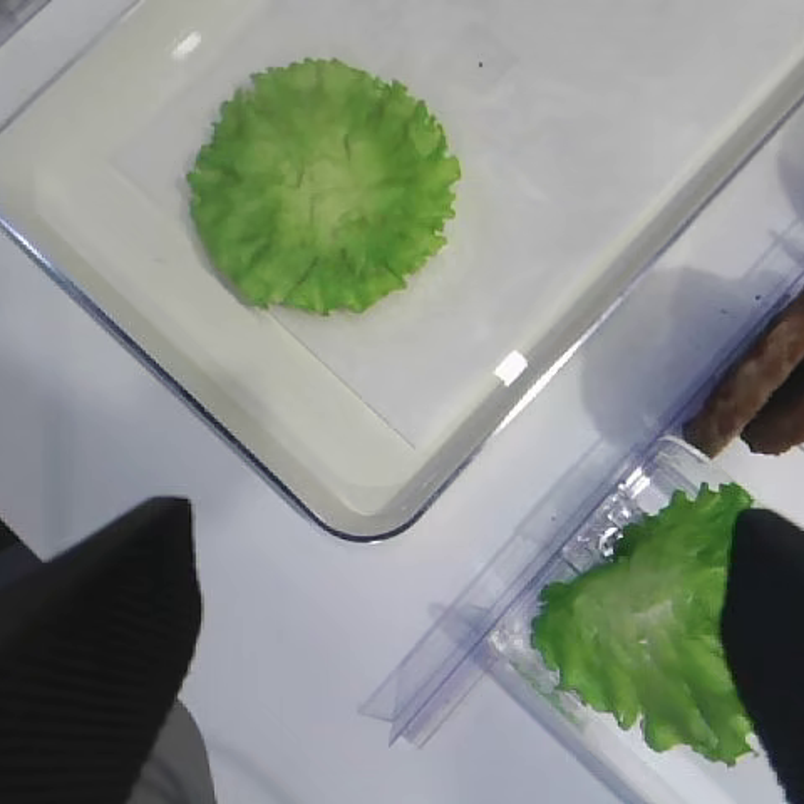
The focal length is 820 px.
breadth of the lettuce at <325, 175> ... 11.2 centimetres
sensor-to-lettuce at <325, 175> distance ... 36.2 centimetres
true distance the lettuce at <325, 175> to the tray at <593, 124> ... 12.7 centimetres
